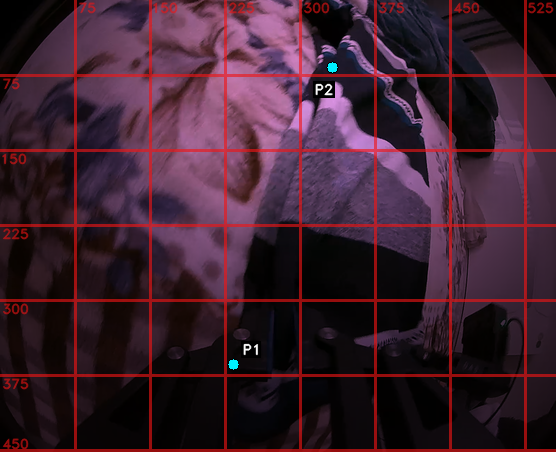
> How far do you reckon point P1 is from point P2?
~9.5 inches
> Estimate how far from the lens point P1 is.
~2.6 inches
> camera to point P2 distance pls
~6.3 inches
